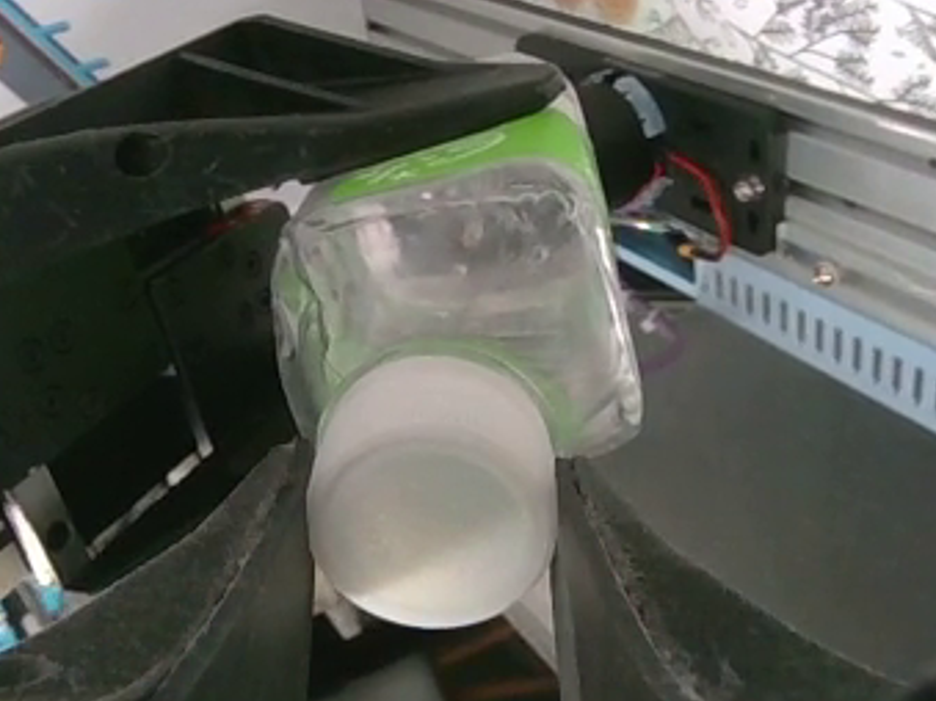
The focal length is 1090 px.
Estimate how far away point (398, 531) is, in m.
0.131
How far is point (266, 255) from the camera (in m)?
0.258
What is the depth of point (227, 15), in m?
0.741
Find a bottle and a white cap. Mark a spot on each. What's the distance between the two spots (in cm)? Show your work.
Bottle: at (448, 299), depth ≈ 16.2 cm
White cap: at (434, 456), depth ≈ 12.8 cm
Difference in the image plane ≈ 2.0 cm
Depth difference = 16.2 - 12.8 = 3.4 cm
Distance = √(difference in the image plane² + depth difference²) = √(2.0² + 3.4²) = 3.9 cm
